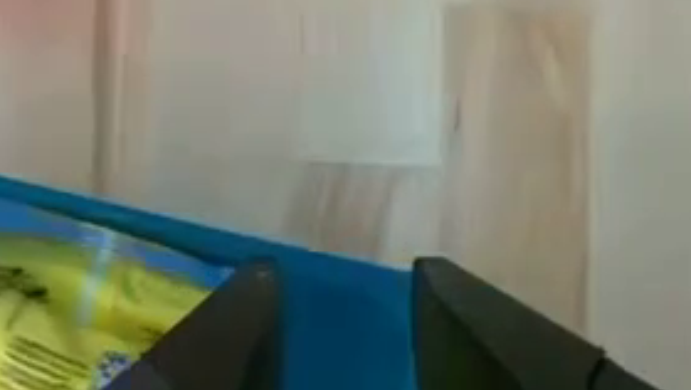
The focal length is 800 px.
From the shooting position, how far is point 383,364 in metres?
0.230

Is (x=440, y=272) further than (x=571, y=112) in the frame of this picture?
No

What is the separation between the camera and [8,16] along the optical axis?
22.9 centimetres

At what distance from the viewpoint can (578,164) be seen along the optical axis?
0.237 meters

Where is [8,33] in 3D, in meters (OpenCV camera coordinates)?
(-0.101, -0.048, 0.229)

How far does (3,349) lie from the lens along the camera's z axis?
0.205 m

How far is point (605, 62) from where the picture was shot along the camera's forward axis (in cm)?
23.9

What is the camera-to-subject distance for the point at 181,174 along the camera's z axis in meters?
0.231

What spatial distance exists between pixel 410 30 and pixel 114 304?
0.378 feet

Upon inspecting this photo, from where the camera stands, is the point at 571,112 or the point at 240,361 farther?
the point at 571,112

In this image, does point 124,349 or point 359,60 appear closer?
point 124,349

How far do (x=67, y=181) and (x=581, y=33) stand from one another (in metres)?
0.157

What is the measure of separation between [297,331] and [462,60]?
9.2 cm

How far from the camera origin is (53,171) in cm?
22.8

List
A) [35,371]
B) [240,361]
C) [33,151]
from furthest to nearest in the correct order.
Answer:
1. [33,151]
2. [35,371]
3. [240,361]

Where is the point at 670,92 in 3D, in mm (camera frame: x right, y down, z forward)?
(94, -30, 239)

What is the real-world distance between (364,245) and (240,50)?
67mm

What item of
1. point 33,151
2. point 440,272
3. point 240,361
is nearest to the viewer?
point 240,361

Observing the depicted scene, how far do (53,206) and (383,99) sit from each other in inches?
3.90

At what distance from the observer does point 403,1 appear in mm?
236

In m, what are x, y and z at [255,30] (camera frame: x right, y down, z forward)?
(-0.027, -0.049, 0.233)

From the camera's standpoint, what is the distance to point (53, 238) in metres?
0.217
